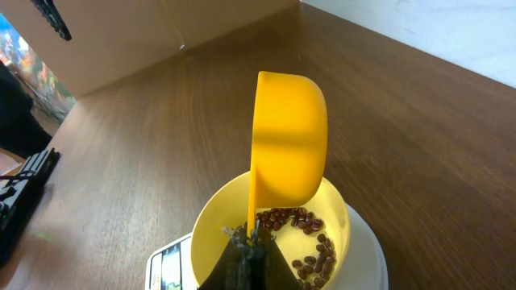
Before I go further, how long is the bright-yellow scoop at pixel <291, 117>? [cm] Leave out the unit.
5.6
